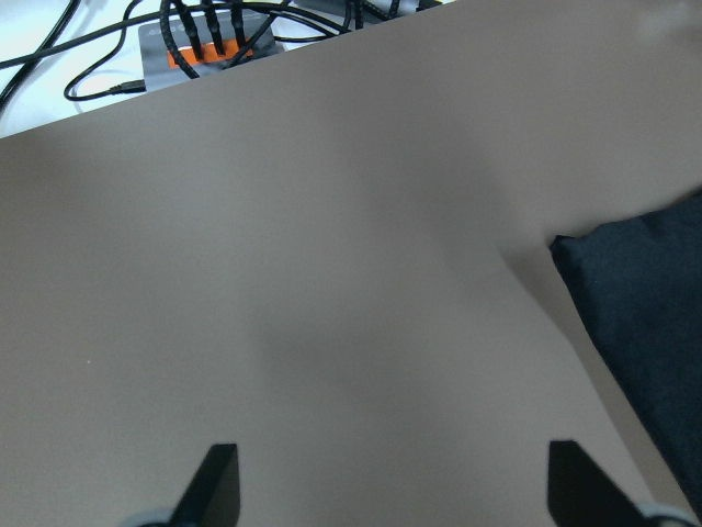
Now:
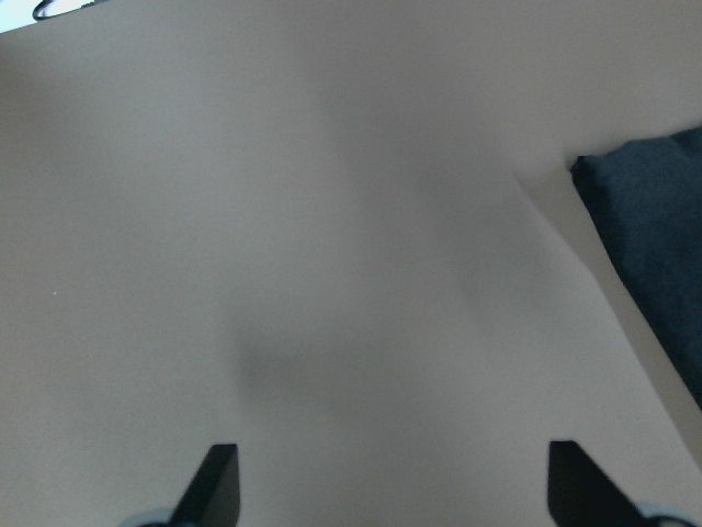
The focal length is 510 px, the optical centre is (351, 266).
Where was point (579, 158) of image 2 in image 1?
[557, 238]
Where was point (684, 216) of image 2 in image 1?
[651, 292]
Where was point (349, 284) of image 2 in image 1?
[352, 356]
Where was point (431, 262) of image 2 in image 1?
[425, 335]
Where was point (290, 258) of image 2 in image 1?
[299, 331]
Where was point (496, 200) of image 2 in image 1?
[483, 277]
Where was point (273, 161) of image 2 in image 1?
[284, 242]
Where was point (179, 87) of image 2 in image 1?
[200, 173]
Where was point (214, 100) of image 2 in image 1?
[232, 185]
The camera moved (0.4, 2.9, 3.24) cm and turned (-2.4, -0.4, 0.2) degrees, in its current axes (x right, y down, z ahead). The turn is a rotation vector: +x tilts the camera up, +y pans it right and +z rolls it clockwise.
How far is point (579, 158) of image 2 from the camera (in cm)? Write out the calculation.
In image 1: (557, 238)
Lens distortion: small
Without the rotation = (557, 238) rotated by (2.4, 0.4, -0.2) degrees = (562, 216)
Parallax in y = 216 - 158 = 58 px
Pixels from centre = 216 - 266 = -50 px
Depth = (focal length × move down - pixels from centre × move ahead) / parallax = (510 × 2.9 - (-50) × 3.24) / 58 = (1479 - (-162)) / 58 = 1641 / 58 = 28.3 cm
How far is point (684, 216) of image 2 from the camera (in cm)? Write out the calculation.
In image 1: (651, 292)
Lens distortion: small
Without the rotation = (651, 292) rotated by (2.4, 0.4, -0.2) degrees = (655, 270)
Parallax in y = 270 - 216 = 54 px
Pixels from centre = 270 - 266 = 4 px
Depth = (focal length × move down - pixels from centre × move ahead) / parallax = (510 × 2.9 - 4 × 3.24) / 54 = (1479 - 12.96) / 54 = 1466.04 / 54 = 27.1 cm
